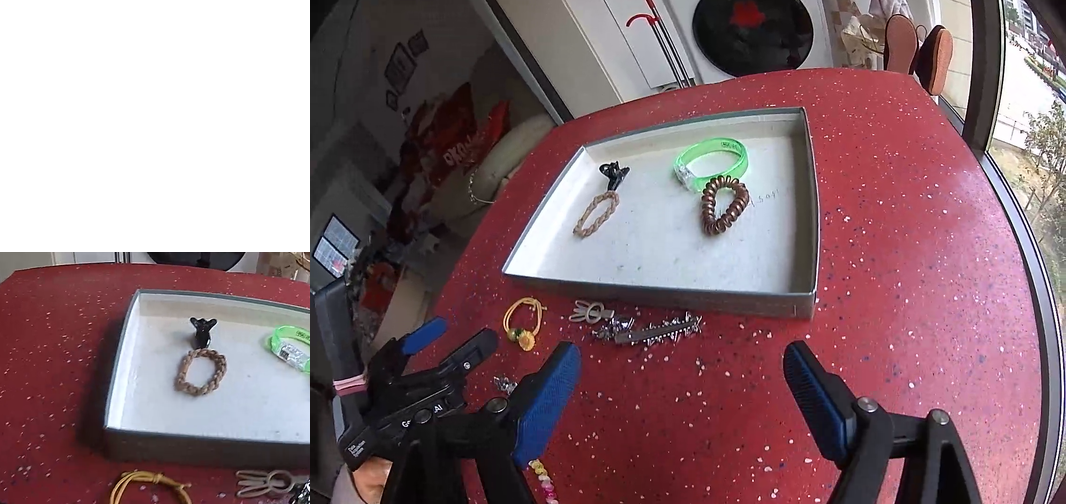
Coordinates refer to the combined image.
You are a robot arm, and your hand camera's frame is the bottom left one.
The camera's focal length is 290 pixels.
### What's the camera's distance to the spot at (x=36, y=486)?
17.6 centimetres

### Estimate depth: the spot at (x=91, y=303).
38.3 centimetres

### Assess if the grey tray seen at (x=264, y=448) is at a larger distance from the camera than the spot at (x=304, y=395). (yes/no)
No

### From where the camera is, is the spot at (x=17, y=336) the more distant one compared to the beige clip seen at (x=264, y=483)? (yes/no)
Yes

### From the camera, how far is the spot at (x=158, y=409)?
23.0 centimetres

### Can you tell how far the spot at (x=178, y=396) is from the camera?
24.1 centimetres

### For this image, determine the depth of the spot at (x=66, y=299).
39.5 centimetres

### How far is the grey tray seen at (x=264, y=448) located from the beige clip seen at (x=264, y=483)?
3.0 centimetres

